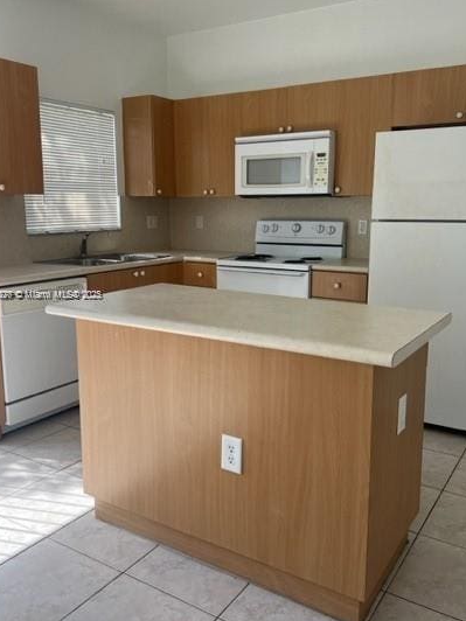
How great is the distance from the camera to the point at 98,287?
3450 millimetres

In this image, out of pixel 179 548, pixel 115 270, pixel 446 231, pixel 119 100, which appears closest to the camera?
pixel 179 548

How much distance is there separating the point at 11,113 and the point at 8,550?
7.62ft

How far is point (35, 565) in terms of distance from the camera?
79.1 inches

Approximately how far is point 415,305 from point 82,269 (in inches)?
79.0

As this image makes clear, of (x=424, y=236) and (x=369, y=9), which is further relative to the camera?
(x=369, y=9)

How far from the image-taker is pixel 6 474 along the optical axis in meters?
2.69

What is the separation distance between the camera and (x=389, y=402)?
5.36 ft

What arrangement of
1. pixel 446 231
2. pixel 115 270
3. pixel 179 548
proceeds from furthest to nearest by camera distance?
pixel 115 270
pixel 446 231
pixel 179 548

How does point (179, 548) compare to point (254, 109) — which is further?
point (254, 109)

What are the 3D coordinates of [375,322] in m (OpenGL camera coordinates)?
(0.45, -0.04, -1.70)

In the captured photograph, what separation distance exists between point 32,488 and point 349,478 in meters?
1.64

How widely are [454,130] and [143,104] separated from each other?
7.86ft

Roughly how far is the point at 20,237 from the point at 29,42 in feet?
4.25

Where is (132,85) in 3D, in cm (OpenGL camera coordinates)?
(-82, 184, -438)

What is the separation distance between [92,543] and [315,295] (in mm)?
2047

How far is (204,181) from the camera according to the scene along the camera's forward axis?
426 cm

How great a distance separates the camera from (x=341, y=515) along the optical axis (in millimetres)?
1614

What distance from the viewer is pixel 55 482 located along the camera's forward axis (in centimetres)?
260

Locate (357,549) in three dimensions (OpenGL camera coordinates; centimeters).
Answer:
(37, -71, -161)

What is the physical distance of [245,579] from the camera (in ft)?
6.25

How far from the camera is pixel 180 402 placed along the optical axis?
1896 mm

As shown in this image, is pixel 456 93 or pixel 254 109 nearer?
pixel 456 93
